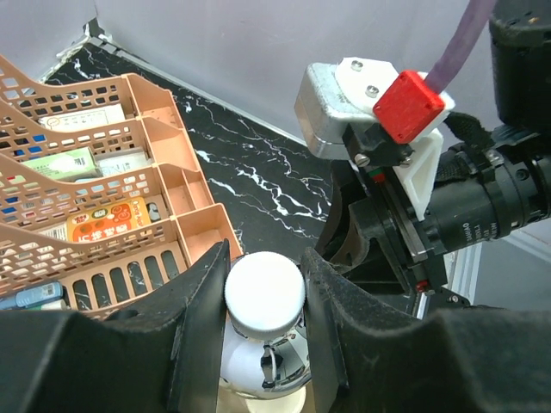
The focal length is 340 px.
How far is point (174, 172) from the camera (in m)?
0.480
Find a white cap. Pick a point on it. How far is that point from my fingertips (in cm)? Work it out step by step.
Where the fingertips would meet: at (265, 251), depth: about 14.9 cm
White cap: at (264, 292), depth: about 12.3 cm
Ahead = object depth - fingertip depth = 12.3 - 14.9 = -2.6 cm
Right of the fingertips: about 0.0 cm
Down from the fingertips: about 1.2 cm
Total distance = sqrt(ahead^2 + right^2 + down^2) = sqrt((-2.6)^2 + 0.0^2 + 1.2^2) = 2.9 cm
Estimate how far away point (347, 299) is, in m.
0.085
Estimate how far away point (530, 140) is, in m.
0.169
